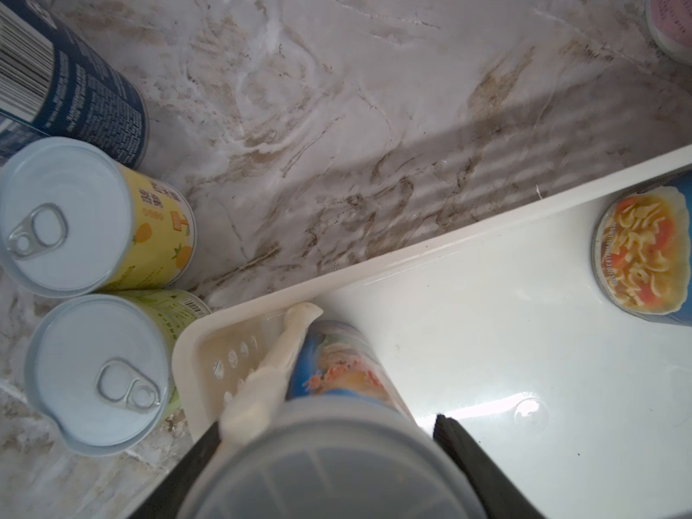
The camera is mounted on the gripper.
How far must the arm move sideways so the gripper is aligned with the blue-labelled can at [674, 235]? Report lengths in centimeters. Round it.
Right 17 centimeters
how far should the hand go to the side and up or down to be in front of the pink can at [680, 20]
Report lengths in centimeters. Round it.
Right 21 centimeters and up 13 centimeters
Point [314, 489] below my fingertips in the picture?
Yes
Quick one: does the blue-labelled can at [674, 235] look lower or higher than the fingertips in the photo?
Higher
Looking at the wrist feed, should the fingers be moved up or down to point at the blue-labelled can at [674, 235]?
Up
